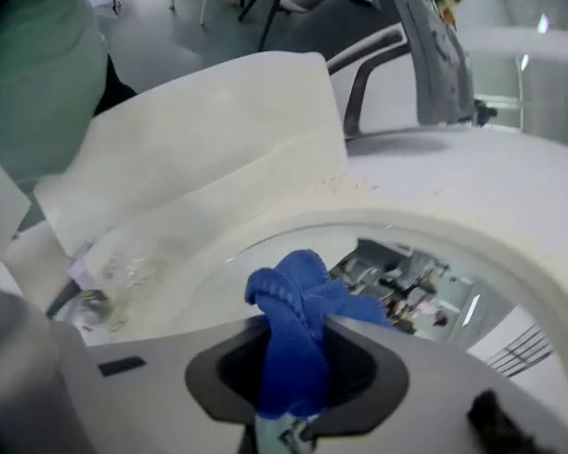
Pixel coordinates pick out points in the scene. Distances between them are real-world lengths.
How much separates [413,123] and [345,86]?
327mm

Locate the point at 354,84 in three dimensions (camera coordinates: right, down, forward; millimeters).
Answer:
(277, -593, 521)

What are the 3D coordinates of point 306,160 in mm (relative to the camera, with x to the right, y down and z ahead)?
(64, -191, 455)

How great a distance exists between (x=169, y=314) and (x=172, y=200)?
237 millimetres

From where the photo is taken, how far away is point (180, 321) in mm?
227

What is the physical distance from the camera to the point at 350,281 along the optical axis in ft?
4.733

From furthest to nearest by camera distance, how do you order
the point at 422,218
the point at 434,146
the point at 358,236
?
the point at 434,146 → the point at 358,236 → the point at 422,218

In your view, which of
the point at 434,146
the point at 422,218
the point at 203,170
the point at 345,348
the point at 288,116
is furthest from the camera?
the point at 434,146

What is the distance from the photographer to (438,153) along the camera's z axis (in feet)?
1.619

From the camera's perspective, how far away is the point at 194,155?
33.9 centimetres

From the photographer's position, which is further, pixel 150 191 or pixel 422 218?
pixel 150 191

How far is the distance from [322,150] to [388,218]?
13.52 inches

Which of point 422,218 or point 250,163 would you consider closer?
point 422,218

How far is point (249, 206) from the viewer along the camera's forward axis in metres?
0.406

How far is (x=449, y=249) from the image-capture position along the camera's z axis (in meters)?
0.164

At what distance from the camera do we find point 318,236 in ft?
1.045

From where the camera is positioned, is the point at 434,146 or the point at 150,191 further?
the point at 434,146

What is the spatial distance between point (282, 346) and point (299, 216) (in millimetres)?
253

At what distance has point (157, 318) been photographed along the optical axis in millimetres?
206

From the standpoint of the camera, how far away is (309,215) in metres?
0.312

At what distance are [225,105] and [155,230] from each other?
0.338 metres

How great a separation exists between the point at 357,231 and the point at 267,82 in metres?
0.473

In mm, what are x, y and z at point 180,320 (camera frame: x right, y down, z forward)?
(-175, 151, 228)
